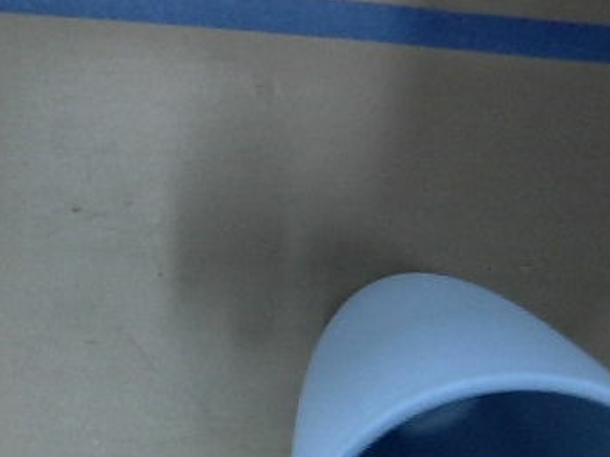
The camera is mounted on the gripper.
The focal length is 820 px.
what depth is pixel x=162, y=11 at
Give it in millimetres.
It's 219 millimetres away.
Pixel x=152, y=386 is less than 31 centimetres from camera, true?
yes
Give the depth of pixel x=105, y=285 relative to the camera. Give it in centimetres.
It's about 23.7 centimetres away.
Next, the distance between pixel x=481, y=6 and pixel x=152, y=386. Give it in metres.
Close to 0.143 metres.
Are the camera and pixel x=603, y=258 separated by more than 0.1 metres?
yes
